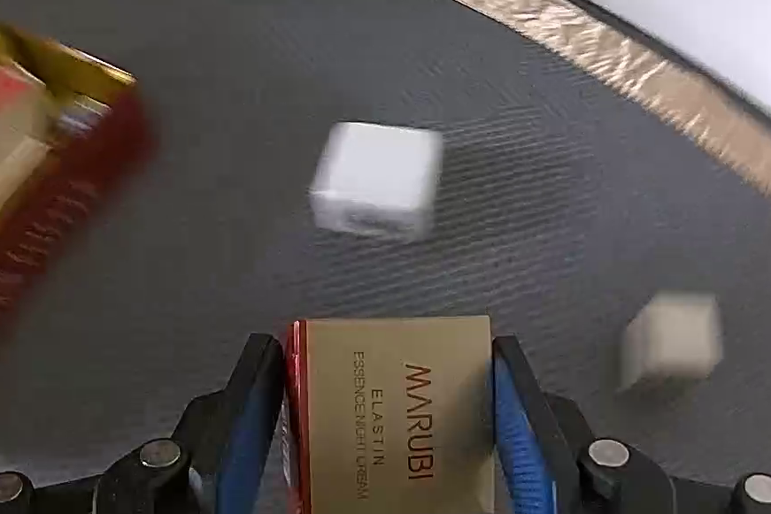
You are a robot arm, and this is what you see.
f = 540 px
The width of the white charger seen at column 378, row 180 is 59 millimetres.
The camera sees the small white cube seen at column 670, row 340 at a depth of 201 millimetres.
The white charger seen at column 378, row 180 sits 254 millimetres from the camera.
